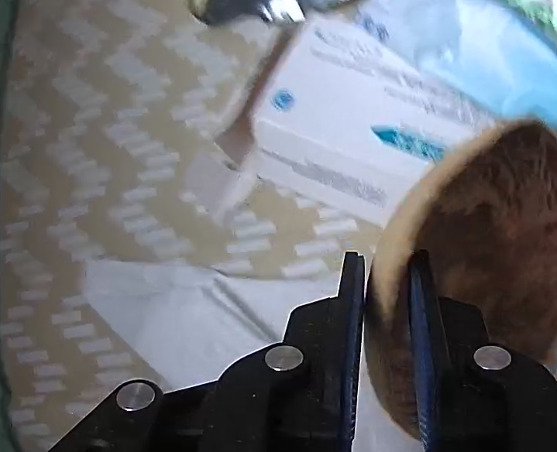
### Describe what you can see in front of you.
My black gripper is at the rim of a curved brown object that looks like a bowl or shell. Behind it are an open white box with blue markings and something light blue, and a white sheet lies below. They are all on a beige surface with a pale zigzag pattern.

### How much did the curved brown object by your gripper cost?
I can't tell what it cost from the photo.

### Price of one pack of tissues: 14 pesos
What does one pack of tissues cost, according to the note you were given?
One pack of tissues costs 14 pesos.

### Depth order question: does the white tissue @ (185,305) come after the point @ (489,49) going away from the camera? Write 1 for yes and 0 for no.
1

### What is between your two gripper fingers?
The rim of a curved brown object is between my gripper fingers.

